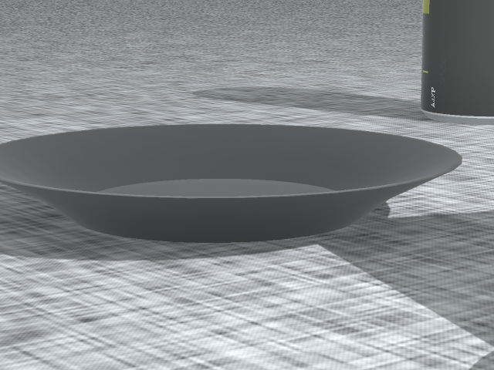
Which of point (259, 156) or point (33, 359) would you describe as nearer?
point (33, 359)

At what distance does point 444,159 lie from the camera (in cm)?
49.7

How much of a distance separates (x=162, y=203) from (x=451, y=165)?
111 mm

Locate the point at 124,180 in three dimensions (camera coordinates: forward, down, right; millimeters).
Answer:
(540, -2, -48)

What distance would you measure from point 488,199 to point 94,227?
0.158 meters

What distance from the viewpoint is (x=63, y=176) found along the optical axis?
523 mm

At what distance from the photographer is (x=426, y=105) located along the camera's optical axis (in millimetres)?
771

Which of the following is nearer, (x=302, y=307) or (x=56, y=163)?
(x=302, y=307)

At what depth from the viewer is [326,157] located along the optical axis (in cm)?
55.3

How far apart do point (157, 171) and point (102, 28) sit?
1.109m

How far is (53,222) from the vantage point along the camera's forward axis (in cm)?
48.6

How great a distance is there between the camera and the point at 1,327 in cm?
35.1

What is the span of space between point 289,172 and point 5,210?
116 mm

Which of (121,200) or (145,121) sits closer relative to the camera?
(121,200)

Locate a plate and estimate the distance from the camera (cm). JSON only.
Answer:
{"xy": [219, 174], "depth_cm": 55.5}

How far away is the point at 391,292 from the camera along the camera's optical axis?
38.7 centimetres

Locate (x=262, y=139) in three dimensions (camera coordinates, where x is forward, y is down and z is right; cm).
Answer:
(57.4, -1.9, 0.6)

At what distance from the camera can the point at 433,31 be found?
0.758m
